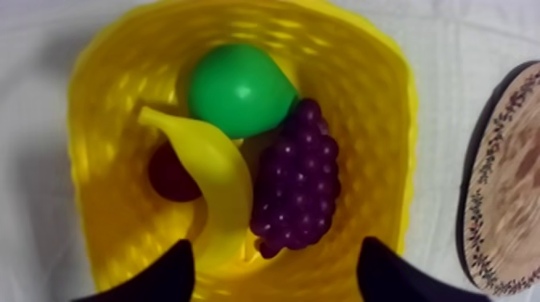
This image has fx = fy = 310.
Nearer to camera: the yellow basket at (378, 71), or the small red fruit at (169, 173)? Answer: yellow basket
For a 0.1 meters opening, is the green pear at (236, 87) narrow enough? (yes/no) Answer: Yes
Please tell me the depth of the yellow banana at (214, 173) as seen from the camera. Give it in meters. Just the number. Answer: 0.200
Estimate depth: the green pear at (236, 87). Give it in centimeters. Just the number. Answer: 19.2
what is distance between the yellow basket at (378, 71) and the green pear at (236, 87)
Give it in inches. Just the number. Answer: 3.4
